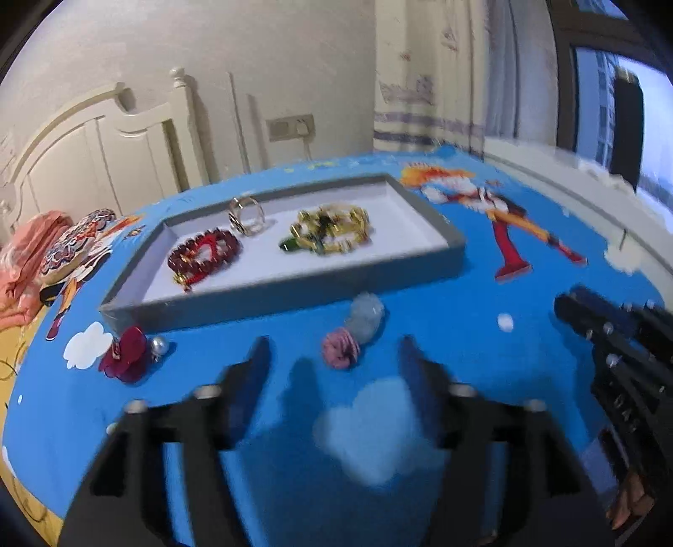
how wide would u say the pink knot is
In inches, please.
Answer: approximately 0.8 in
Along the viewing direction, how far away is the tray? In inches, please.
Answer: approximately 6.5 in
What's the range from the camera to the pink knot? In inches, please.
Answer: approximately 5.2 in
